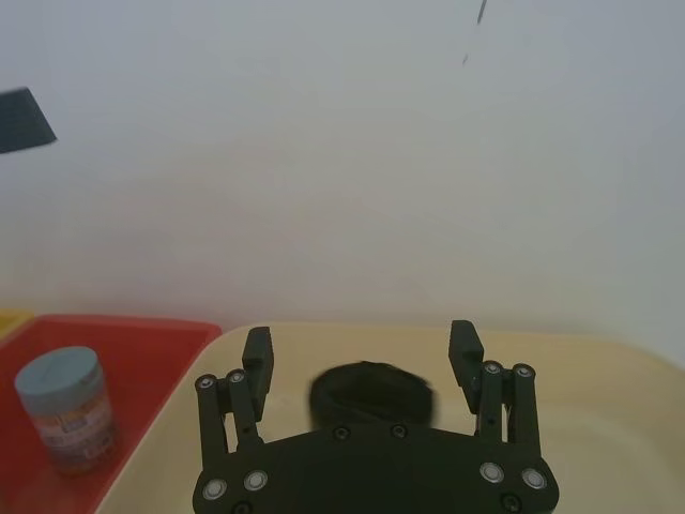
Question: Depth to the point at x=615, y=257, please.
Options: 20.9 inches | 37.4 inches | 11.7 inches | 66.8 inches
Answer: 11.7 inches

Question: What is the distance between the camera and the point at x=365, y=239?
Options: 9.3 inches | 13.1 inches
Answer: 13.1 inches

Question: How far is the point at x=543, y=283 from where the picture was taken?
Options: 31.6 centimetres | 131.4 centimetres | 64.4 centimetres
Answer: 31.6 centimetres

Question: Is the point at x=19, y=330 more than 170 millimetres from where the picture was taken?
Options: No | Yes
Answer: Yes

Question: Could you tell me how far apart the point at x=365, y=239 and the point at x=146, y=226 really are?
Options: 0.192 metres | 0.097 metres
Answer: 0.192 metres

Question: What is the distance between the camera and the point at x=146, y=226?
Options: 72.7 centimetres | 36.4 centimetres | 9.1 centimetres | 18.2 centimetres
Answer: 36.4 centimetres

